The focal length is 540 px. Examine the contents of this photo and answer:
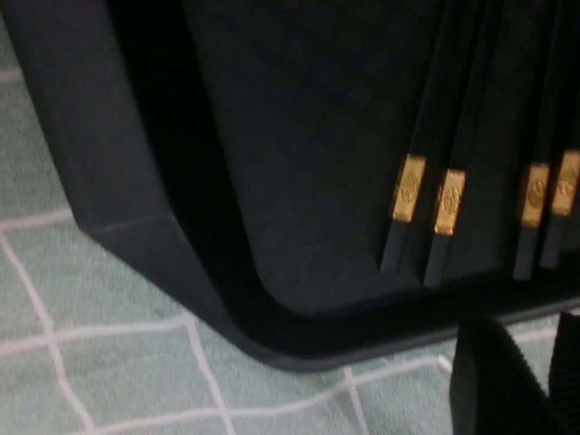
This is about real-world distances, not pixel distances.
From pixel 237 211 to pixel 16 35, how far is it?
7.8 cm

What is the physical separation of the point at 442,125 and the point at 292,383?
106 mm

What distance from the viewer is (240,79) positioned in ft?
0.555

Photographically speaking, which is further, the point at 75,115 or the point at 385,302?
the point at 385,302

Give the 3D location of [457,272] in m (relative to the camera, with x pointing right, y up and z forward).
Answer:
(0.059, -0.019, 0.189)

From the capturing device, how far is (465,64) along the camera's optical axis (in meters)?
0.170

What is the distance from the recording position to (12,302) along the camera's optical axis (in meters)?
0.187

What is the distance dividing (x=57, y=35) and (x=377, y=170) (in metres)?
0.099

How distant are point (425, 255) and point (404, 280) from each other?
1.1cm

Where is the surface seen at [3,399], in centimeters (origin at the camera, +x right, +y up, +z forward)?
(-10.1, -6.4, 19.8)

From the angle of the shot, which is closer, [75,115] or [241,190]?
[75,115]

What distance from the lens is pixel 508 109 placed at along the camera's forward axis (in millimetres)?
175

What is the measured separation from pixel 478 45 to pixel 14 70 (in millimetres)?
140

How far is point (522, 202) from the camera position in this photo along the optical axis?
18.2 cm

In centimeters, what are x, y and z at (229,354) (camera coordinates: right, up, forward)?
(-2.2, -4.9, 19.5)

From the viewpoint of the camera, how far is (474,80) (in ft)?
0.563

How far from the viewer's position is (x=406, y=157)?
17.7 centimetres

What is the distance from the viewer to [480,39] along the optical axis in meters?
0.168

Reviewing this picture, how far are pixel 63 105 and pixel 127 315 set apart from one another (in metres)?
0.078

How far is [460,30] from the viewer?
167 mm

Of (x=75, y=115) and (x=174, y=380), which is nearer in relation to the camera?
(x=75, y=115)
